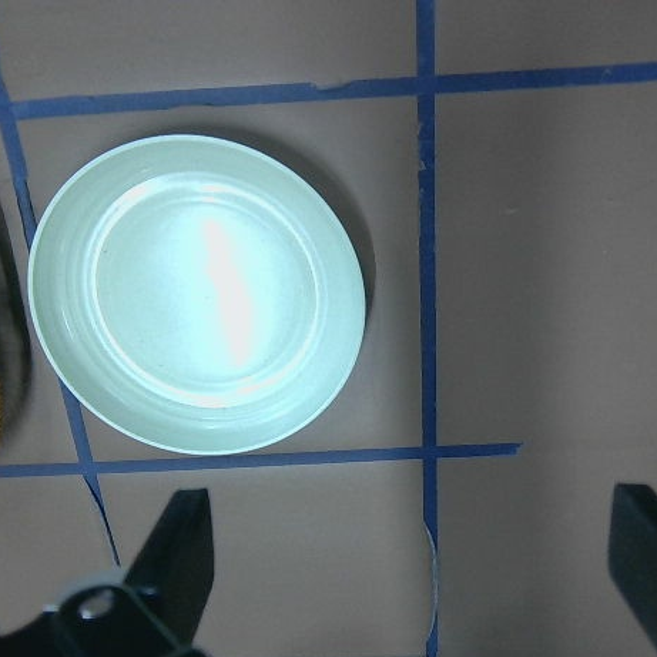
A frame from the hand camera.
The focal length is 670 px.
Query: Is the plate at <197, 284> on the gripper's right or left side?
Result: Looks like left.
